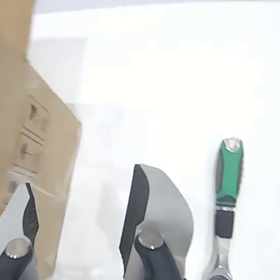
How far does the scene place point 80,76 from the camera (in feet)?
1.339

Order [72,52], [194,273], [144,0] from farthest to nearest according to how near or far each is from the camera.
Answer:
[144,0] → [72,52] → [194,273]

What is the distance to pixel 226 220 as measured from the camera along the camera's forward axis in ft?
1.018

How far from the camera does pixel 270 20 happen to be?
38.8 cm

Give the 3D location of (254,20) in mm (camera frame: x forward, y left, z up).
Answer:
(390, -157, 163)

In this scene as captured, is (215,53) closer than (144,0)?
Yes

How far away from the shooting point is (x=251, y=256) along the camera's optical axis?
31.1cm

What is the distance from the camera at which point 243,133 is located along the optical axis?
35.3 cm

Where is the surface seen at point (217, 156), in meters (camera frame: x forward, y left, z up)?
(0.332, -0.097, -0.024)

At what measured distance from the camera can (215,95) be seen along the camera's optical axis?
37.0cm

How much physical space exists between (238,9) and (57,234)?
0.415 m

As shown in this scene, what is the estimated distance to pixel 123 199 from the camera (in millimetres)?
348

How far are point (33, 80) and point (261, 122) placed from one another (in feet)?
0.944

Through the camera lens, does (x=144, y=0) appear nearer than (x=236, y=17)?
No

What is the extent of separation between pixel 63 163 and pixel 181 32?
0.855 ft

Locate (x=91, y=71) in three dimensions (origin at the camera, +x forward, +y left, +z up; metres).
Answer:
(0.407, 0.078, 0.107)

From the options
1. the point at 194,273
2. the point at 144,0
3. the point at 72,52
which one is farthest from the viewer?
the point at 144,0

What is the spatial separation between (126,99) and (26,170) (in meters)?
0.193

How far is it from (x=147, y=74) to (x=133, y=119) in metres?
0.073

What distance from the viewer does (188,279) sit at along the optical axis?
31.0cm

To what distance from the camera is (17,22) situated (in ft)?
0.787

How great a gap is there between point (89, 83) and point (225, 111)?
204 millimetres
